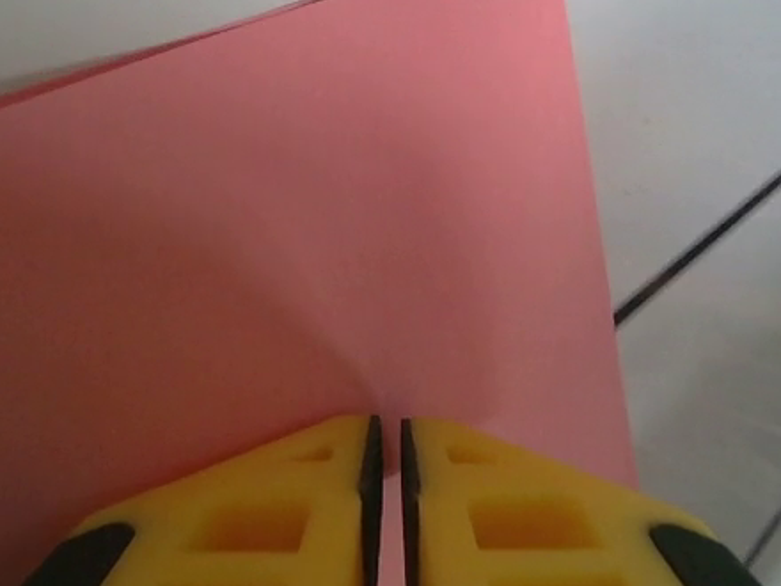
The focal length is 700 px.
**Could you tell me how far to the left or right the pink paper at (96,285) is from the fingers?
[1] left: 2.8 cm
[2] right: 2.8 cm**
[1] left: 2.8 cm

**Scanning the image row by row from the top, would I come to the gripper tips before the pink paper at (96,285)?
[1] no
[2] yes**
[1] no

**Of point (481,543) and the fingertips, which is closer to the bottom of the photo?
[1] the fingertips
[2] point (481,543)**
[2] point (481,543)

